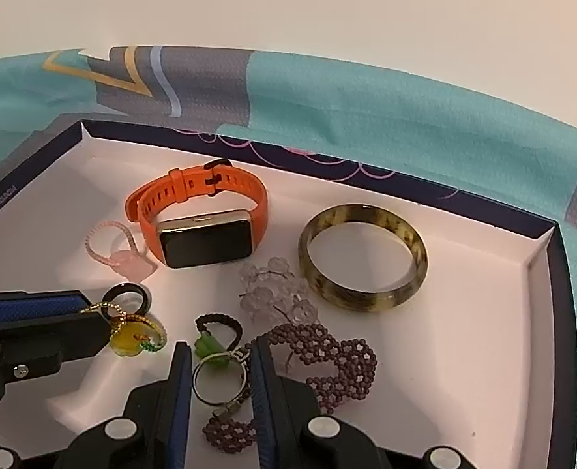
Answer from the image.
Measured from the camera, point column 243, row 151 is 22 cm away.
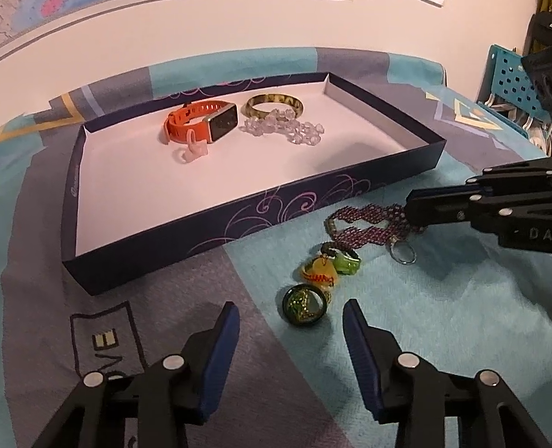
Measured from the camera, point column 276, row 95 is 30 cm away.
